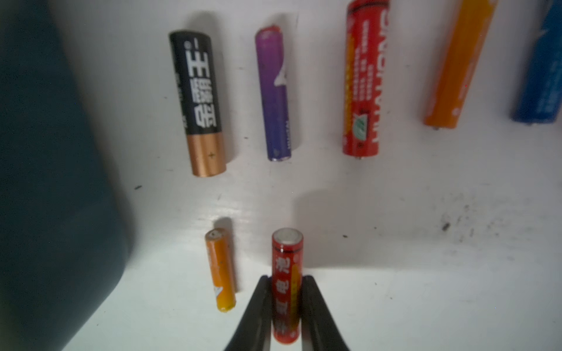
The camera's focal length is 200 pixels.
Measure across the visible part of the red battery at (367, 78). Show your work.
True span ≈ 1.2 cm
Edge pixels: (345, 78), (381, 79)
Span in pixels = √((381 - 345)² + (79 - 78)²) = 36 px
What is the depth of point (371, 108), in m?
0.067
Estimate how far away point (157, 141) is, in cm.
8.7
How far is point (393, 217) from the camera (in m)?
0.092
